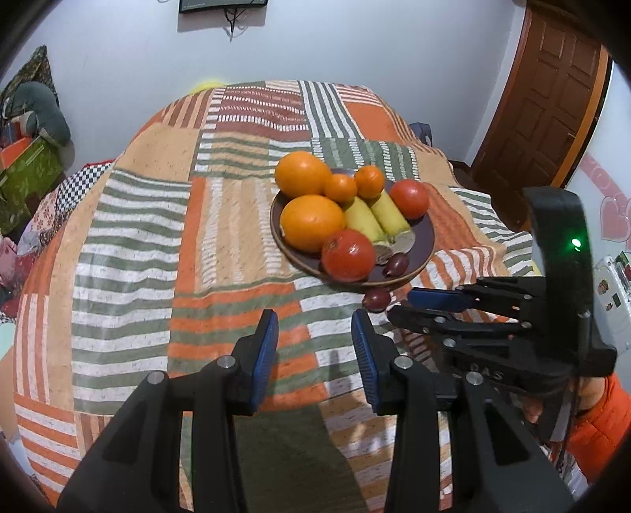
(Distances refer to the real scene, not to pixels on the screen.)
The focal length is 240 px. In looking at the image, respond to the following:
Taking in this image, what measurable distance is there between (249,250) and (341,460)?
0.201 m

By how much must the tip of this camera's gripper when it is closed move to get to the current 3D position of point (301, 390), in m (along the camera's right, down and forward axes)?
(-0.011, 0.062, 0.022)

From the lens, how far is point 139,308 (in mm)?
174

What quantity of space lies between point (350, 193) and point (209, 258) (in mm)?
156

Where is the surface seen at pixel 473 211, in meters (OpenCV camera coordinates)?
(0.258, -0.071, 0.335)

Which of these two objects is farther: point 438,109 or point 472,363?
point 438,109

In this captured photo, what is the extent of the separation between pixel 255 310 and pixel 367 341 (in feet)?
0.419

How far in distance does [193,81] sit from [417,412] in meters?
1.324

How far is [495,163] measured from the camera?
1.538 m

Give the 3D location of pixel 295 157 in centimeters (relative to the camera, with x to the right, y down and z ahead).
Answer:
(-2.2, -10.4, 24.5)

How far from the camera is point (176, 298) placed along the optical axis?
0.192 m

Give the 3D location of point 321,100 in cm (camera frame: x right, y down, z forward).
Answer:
(1.2, -36.0, 48.3)

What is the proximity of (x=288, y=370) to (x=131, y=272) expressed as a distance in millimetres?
181

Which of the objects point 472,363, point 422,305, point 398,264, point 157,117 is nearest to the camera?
point 472,363

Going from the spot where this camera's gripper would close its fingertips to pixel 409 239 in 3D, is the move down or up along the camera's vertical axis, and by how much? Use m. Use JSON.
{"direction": "up", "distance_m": 0.051}

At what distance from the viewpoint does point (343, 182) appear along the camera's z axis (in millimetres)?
234

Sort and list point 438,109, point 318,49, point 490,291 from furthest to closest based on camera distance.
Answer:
point 438,109, point 318,49, point 490,291

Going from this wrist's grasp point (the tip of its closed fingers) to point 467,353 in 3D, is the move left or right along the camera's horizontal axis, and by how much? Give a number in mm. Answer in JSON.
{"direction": "right", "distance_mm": 75}

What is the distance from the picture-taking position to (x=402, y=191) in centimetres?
26.2

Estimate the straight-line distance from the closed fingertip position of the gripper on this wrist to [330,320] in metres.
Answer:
0.067

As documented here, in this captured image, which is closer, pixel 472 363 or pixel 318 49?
pixel 472 363

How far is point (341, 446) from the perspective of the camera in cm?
12.3

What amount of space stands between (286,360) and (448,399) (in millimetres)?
132

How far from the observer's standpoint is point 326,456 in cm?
11.7

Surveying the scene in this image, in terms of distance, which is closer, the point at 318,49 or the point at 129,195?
the point at 129,195

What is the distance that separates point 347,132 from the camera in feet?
1.406

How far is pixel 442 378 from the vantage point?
6.7 cm
